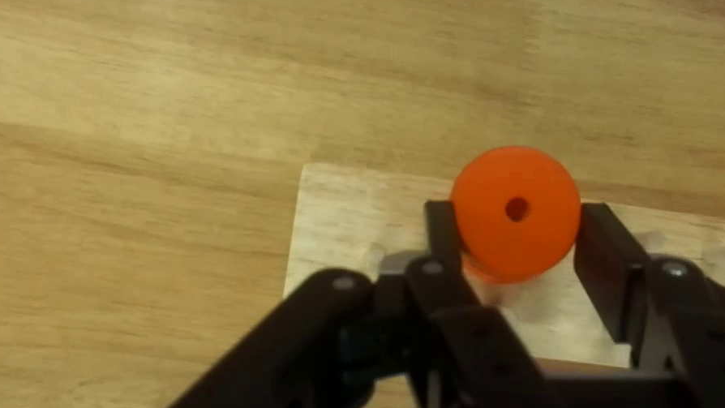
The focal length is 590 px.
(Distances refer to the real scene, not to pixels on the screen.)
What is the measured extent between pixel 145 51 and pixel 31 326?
96mm

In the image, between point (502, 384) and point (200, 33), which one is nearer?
point (502, 384)

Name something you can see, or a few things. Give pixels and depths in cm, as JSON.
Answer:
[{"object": "oblong pale-wood pegged holder", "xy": [341, 219], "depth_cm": 20.5}, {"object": "round orange disc", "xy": [516, 243], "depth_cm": 15.8}]

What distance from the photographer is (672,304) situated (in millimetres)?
104

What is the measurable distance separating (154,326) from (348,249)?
67 mm

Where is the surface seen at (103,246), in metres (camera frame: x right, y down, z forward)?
(-0.084, 0.013, 0.202)

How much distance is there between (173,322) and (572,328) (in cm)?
13.1

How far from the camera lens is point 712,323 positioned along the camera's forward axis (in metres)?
0.097

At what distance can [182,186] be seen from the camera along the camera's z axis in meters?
0.204

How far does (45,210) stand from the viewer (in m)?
0.203

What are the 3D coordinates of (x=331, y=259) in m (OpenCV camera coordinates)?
(-0.010, 0.019, 0.203)

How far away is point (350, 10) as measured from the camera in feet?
0.694

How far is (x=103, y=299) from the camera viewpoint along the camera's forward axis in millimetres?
201

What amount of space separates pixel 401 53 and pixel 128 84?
9.4 centimetres

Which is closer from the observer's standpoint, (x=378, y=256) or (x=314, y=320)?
(x=314, y=320)

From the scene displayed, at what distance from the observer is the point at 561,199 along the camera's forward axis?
15.7 centimetres

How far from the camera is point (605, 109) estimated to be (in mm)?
211

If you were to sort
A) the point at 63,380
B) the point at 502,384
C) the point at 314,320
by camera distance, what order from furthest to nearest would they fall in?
the point at 63,380, the point at 314,320, the point at 502,384
